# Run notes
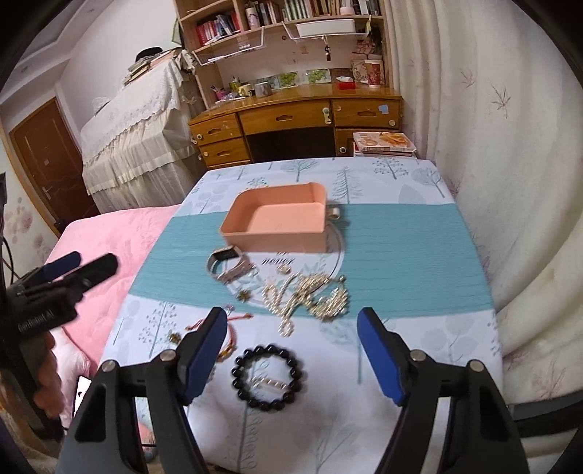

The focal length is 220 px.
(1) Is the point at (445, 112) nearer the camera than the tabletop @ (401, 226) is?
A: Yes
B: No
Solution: B: No
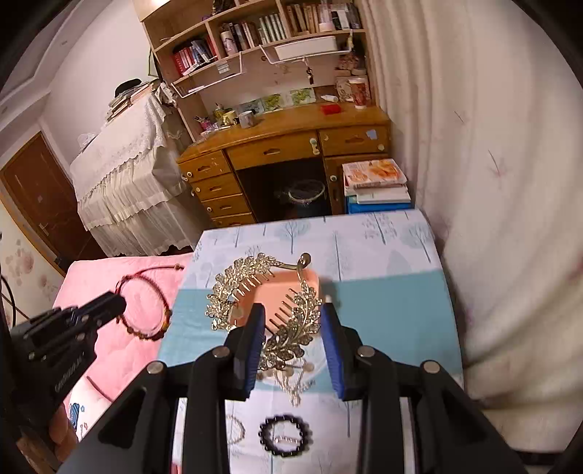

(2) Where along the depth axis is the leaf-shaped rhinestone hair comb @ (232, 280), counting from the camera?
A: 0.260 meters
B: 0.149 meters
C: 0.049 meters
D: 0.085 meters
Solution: B: 0.149 meters
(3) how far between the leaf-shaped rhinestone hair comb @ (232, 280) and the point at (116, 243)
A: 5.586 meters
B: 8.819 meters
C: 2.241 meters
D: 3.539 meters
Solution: C: 2.241 meters
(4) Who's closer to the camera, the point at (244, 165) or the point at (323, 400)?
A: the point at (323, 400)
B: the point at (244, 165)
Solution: A: the point at (323, 400)
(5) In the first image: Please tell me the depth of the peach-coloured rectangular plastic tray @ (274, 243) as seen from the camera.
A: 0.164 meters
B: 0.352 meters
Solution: B: 0.352 meters
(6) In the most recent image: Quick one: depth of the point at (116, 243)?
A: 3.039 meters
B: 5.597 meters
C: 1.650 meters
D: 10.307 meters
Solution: C: 1.650 meters
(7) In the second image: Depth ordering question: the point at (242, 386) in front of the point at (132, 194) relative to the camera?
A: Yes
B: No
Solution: A: Yes
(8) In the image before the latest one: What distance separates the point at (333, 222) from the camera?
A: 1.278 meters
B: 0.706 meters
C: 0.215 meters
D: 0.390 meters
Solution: D: 0.390 meters
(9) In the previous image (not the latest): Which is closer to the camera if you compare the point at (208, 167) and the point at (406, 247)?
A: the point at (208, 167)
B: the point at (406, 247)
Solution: B: the point at (406, 247)
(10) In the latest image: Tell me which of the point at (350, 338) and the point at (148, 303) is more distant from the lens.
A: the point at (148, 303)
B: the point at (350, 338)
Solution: A: the point at (148, 303)
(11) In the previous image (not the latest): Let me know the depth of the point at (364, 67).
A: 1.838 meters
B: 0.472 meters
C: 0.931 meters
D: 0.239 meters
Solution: C: 0.931 meters
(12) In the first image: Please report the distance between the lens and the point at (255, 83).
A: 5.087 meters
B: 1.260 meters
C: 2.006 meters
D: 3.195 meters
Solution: B: 1.260 meters
